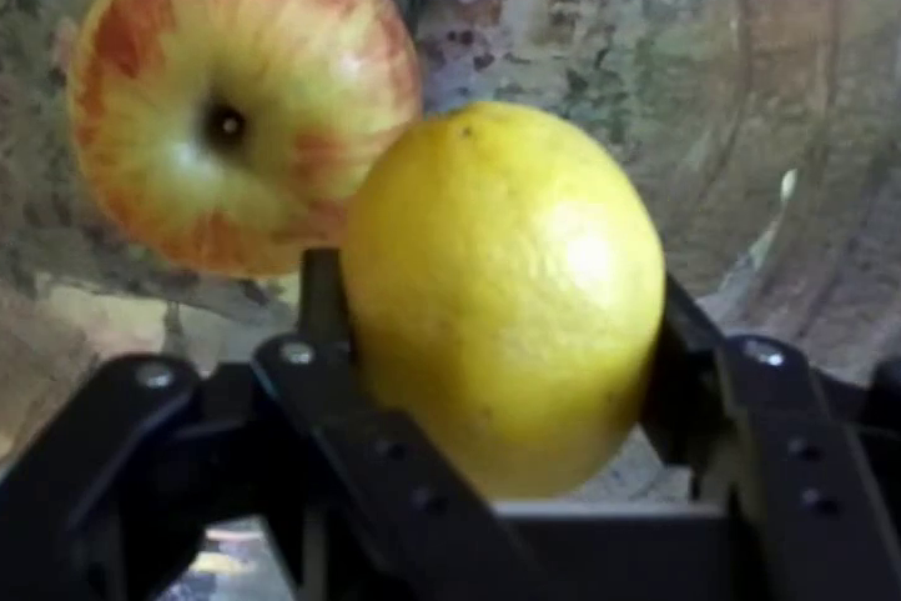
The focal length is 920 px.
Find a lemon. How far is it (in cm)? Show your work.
Location: (499, 245)
Edges: (372, 170), (639, 406)
Apparent size = sqrt((639 - 372)^2 + (406 - 170)^2) = 356 px
Actual size ≈ 5.7 cm
Distance from the camera = focal length * actual size / apparent size = 920 * 5.7 / 356 = 14.7 cm
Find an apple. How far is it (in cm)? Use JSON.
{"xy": [243, 64], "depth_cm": 18.8}
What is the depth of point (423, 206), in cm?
14.4
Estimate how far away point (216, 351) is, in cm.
28.8
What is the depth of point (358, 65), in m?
0.19
